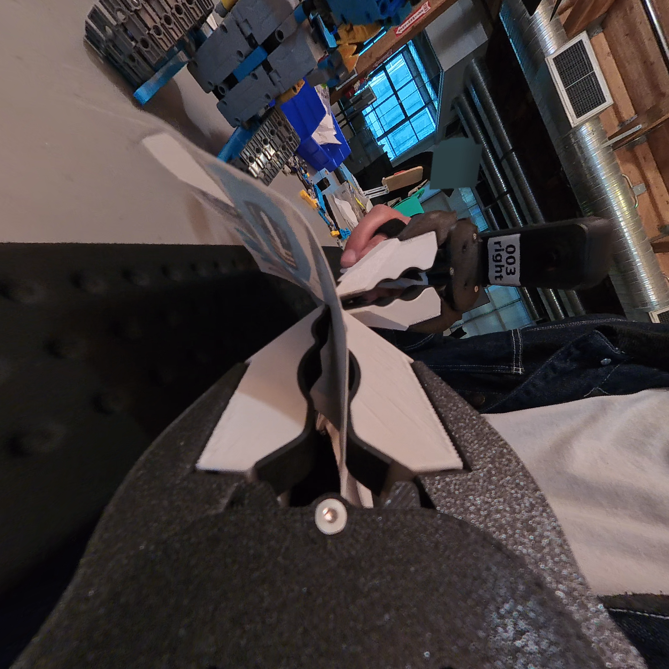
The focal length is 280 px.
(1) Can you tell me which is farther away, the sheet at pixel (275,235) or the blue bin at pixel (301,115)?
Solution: the blue bin
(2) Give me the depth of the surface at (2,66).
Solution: 14.4 cm
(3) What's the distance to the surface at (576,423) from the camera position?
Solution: 27.4 cm
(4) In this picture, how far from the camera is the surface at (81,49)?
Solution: 19.7 cm
